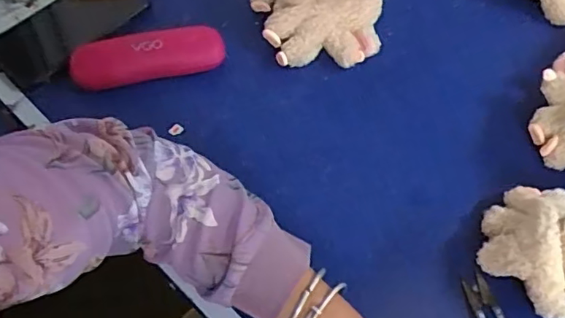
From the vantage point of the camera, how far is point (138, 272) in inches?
25.20

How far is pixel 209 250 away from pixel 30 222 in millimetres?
138

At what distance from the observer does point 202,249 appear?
0.409 m

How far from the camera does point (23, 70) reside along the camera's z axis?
54.2 centimetres

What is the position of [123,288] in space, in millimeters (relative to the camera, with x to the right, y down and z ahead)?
(-184, 150, 639)

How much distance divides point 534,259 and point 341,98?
0.241 metres

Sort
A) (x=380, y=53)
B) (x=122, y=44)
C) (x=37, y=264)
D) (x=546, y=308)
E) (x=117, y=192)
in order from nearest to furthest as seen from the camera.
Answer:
(x=37, y=264) < (x=117, y=192) < (x=546, y=308) < (x=122, y=44) < (x=380, y=53)

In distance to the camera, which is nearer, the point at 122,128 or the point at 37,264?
the point at 37,264

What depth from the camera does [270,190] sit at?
513mm

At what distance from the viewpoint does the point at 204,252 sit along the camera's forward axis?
40.9cm

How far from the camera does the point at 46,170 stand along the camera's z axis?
1.106ft

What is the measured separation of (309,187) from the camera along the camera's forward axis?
1.722ft

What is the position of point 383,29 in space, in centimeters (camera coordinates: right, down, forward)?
(11.0, -14.0, 59.8)

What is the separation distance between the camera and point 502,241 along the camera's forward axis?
46.1 centimetres

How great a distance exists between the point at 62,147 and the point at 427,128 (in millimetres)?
354

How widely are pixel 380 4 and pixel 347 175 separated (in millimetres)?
193

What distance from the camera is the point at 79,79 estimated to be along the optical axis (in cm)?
52.9

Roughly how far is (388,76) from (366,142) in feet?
0.276

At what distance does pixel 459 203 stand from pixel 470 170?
40mm

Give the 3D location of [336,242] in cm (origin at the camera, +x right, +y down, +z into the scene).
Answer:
(4.9, 7.6, 50.3)

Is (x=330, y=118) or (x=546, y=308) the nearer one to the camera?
(x=546, y=308)

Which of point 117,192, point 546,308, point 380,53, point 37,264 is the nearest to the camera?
point 37,264
